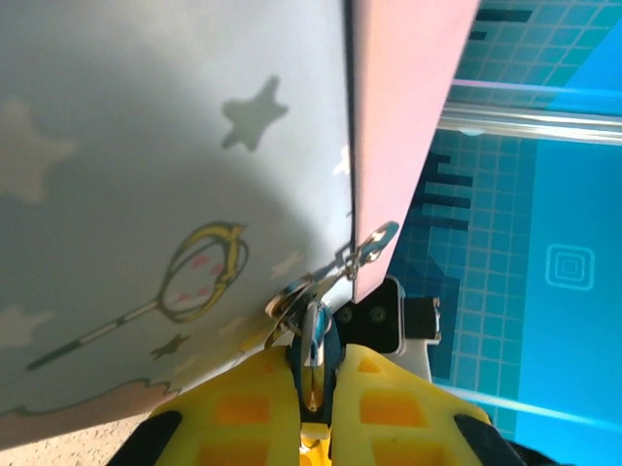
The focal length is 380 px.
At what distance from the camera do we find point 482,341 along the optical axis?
2.133 ft

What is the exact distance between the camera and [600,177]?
677mm

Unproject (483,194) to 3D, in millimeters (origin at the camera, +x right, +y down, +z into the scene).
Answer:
(323, -71, 705)

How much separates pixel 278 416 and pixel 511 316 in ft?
2.29

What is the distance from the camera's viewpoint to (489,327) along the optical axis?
0.65 metres

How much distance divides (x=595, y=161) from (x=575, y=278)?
0.22 meters

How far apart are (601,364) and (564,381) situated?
65 millimetres

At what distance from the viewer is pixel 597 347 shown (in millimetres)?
620

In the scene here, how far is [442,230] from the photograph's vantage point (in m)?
0.70

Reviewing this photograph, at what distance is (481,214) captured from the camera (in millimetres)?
698

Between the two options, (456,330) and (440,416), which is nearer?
(440,416)

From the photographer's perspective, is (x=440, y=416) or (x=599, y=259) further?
(x=599, y=259)

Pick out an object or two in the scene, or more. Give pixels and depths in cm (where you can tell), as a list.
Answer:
- padlock [309, 330]: 7.1 cm
- tin [145, 194]

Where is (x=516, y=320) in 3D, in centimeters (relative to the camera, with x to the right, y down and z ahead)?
(35.5, 15.3, 64.9)

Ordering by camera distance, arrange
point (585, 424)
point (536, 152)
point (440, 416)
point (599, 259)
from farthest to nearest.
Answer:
point (536, 152) → point (599, 259) → point (585, 424) → point (440, 416)

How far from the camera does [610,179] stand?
0.67 meters

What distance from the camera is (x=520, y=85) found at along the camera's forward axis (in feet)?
2.09
